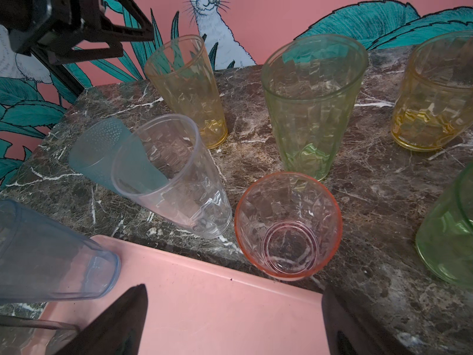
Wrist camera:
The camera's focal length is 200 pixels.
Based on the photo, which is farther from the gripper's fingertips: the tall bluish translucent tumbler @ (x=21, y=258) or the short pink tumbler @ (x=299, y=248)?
the tall bluish translucent tumbler
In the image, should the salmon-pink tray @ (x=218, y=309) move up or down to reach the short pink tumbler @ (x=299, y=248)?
up
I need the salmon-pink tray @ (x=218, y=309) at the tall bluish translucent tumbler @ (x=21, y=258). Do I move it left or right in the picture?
left
